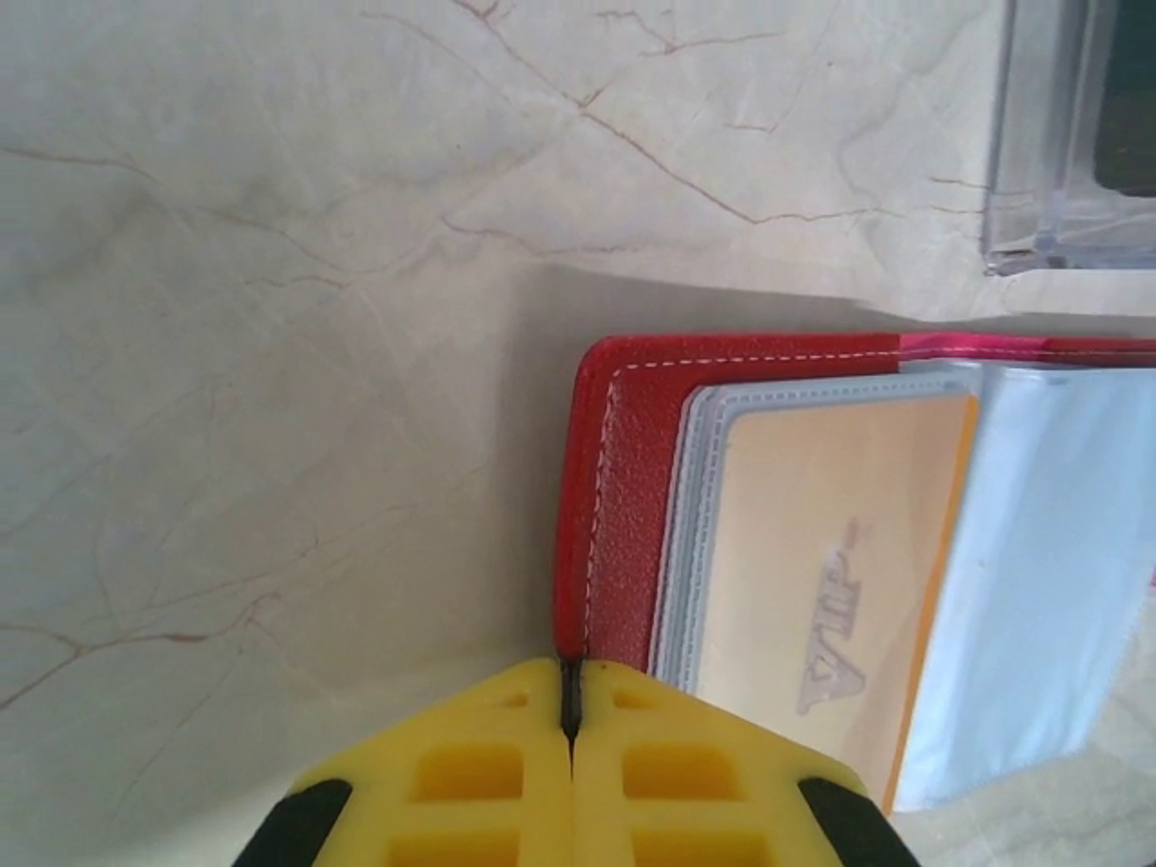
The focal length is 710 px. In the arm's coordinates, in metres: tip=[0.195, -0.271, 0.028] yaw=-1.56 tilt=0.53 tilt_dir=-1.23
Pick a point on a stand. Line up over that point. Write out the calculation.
Stand: at (1066, 163)
Going straight down, the gripper lands at: (532, 658)
Error right in the image: about 0.106 m
Error up in the image: about 0.070 m
Image right, in the arm's axes = (cos(yaw), sin(yaw)) = (cos(-1.56), sin(-1.56)) = (0.011, -1.000)
Image up, in the arm's axes = (-sin(yaw), cos(yaw)) = (1.000, 0.011)
Move = error right * image right + error up * image up = 0.106 * (0.011, -1.000) + 0.070 * (1.000, 0.011) = (0.071, -0.105) m
New position = tip + move = (0.195, -0.271) + (0.071, -0.105) = (0.266, -0.376) m
Length of the move = sqrt(0.071^2 + (-0.105)^2) = 0.127 m
Already lined up (within 0.02 m)? 0.127 >= 0.02, so no
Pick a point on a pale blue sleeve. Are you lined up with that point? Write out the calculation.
Pale blue sleeve: at (1057, 562)
Going straight down, the gripper lands at: (532, 658)
Error right in the image: about 0.110 m
Error up in the image: about -0.006 m (measured parallel to the ground, though from here the point appears above the landing spot)
Image right, in the arm's axes = (cos(yaw), sin(yaw)) = (cos(-1.56), sin(-1.56)) = (0.011, -1.000)
Image up, in the arm's axes = (-sin(yaw), cos(yaw)) = (1.000, 0.011)
Move = error right * image right + error up * image up = 0.110 * (0.011, -1.000) + (-0.006) * (1.000, 0.011) = (-0.005, -0.110) m
New position = tip + move = (0.195, -0.271) + (-0.005, -0.110) = (0.190, -0.381) m
Length of the move = sqrt((-0.005)^2 + (-0.110)^2) = 0.110 m
Lined up (within 0.02 m)? 0.110 >= 0.02, so no
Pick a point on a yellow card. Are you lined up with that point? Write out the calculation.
Yellow card: at (831, 578)
Going straight down, the gripper lands at: (532, 658)
Error right in the image: about 0.040 m
Error up in the image: about 0.011 m
Image right, in the arm's axes = (cos(yaw), sin(yaw)) = (cos(-1.56), sin(-1.56)) = (0.011, -1.000)
Image up, in the arm's axes = (-sin(yaw), cos(yaw)) = (1.000, 0.011)
Move = error right * image right + error up * image up = 0.040 * (0.011, -1.000) + 0.011 * (1.000, 0.011) = (0.011, -0.040) m
New position = tip + move = (0.195, -0.271) + (0.011, -0.040) = (0.206, -0.311) m
Length of the move = sqrt(0.011^2 + (-0.040)^2) = 0.041 m
Lined up (within 0.02 m)? 0.041 >= 0.02, so no
